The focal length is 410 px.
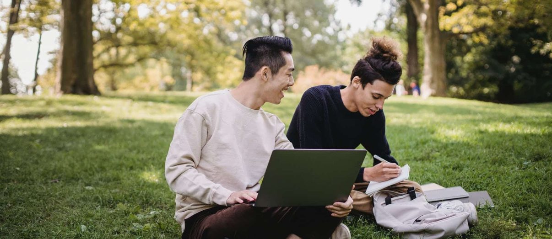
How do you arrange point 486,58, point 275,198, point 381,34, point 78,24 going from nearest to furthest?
point 275,198
point 78,24
point 486,58
point 381,34

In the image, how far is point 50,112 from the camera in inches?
380

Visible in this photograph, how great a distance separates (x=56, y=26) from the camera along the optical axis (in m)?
23.1

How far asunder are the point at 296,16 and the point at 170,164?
34178 millimetres

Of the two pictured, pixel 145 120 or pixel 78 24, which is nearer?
pixel 145 120

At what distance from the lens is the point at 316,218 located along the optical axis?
2715 millimetres

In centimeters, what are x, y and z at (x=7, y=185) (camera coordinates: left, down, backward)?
(294, 72, -448)

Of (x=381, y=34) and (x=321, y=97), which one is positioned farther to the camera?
(x=381, y=34)

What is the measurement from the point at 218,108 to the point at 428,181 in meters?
2.93

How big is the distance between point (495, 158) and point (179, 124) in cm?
394

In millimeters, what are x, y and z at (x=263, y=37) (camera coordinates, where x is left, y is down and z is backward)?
(83, -561, -2812)

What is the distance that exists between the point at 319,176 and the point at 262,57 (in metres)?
0.92

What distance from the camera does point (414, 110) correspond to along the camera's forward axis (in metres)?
11.1

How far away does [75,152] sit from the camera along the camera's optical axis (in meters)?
6.09

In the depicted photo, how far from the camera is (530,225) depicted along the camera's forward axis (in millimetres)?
3328

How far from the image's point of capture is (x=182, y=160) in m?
2.47

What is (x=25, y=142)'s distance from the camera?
6.56 meters

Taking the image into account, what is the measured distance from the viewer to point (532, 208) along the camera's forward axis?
3.57 m

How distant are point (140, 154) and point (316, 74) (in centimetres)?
2106

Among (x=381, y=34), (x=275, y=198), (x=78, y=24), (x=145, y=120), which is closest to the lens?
(x=275, y=198)

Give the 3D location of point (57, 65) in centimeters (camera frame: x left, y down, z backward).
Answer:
(681, -170, -1282)

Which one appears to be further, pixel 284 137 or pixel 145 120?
pixel 145 120

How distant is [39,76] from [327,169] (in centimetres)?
3587
